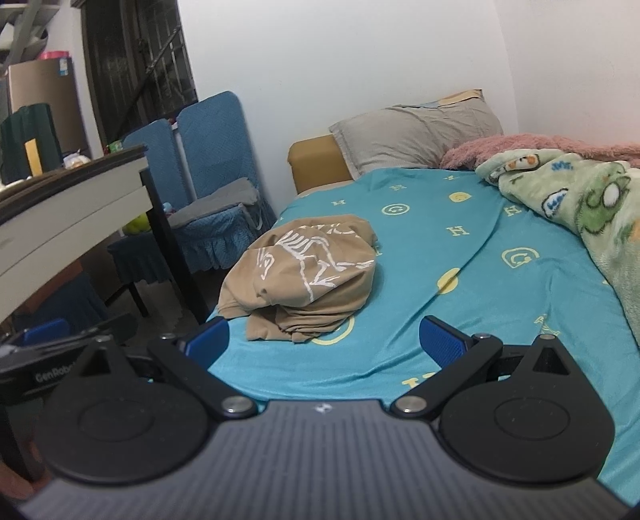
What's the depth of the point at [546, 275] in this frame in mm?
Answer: ~396mm
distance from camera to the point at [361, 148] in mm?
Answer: ~1081mm
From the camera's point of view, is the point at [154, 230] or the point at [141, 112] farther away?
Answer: the point at [141, 112]
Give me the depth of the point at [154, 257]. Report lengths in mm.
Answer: ~1147mm
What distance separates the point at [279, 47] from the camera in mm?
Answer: ~1129mm
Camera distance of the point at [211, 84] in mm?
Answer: ~1241mm
